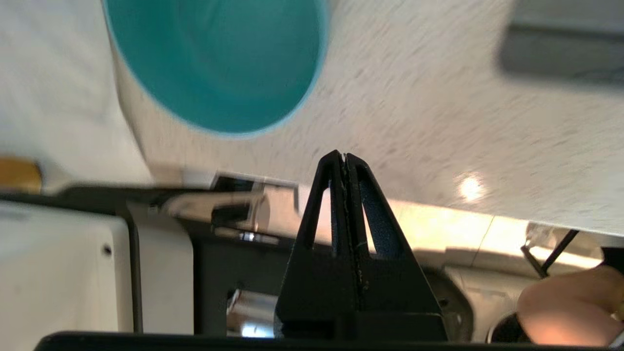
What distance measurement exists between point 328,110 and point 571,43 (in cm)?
15.0

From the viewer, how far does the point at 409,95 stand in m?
0.21

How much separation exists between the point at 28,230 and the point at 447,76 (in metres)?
0.38

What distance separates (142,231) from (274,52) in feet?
0.74

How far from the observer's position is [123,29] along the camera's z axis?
0.616 feet

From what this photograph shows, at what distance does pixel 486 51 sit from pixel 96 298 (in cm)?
40.8

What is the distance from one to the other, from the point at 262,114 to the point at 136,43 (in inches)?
3.47

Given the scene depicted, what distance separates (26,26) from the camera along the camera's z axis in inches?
8.58

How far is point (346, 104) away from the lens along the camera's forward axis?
0.22m

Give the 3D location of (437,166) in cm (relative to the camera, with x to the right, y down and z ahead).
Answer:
(9.2, -0.7, 23.2)

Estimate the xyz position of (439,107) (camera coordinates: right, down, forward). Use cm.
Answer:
(8.5, -4.7, 21.1)

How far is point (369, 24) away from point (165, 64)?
135 mm

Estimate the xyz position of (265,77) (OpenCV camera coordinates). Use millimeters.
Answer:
(-33, -69, 217)

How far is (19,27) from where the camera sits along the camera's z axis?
0.22m

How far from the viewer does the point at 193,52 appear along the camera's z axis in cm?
21.5

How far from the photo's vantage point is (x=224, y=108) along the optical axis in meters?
0.21

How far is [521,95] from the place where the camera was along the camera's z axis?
198 mm

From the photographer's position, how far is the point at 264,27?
204mm
